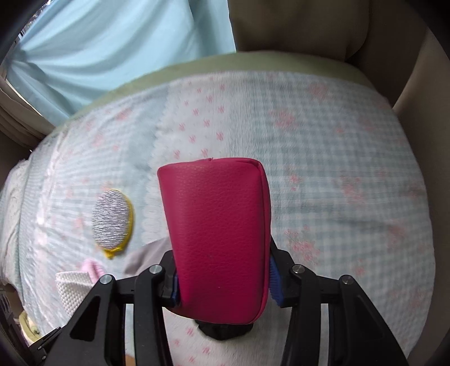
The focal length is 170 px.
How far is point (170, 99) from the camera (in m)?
0.313
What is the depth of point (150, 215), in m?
0.246
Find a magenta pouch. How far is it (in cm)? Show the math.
Location: (216, 230)
Endpoints: (171, 246), (271, 237)
Apparent size = sqrt((271 - 171)^2 + (246 - 237)^2) = 100 px
Actual size ≈ 5.0 cm
Distance = focal length * actual size / apparent size = 170 * 5.0 / 100 = 8.5 cm
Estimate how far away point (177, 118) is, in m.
0.291
